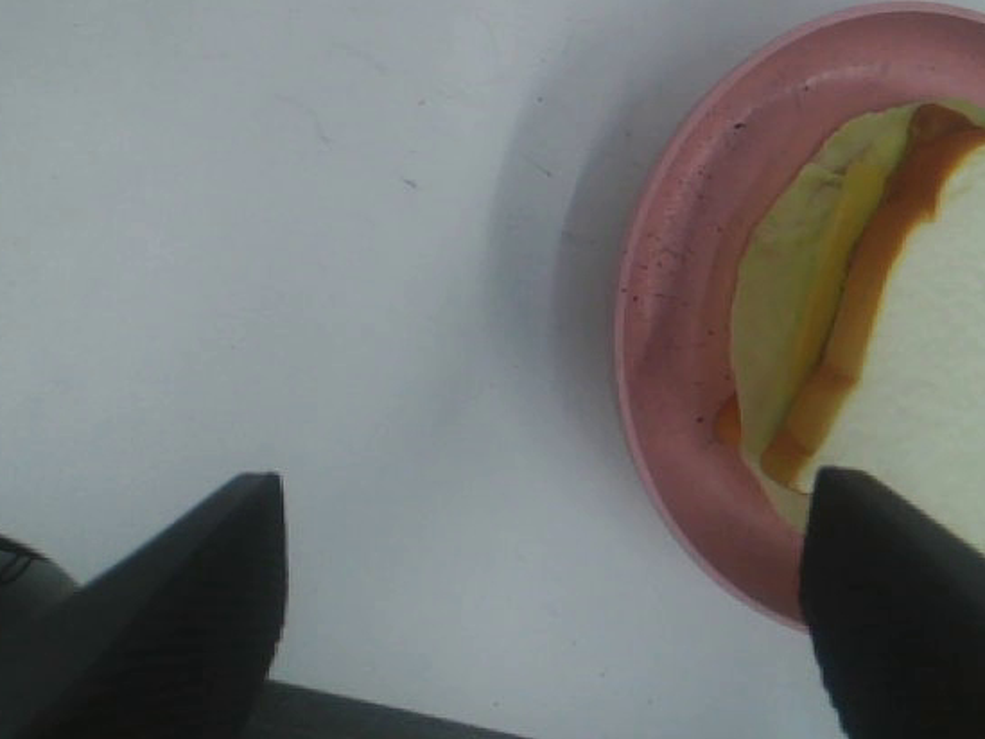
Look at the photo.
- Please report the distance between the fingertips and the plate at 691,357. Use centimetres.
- around 19.7 centimetres
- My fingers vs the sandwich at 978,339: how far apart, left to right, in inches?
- right: 5.4 inches
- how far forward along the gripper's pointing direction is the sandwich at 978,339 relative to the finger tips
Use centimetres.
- around 15.3 centimetres
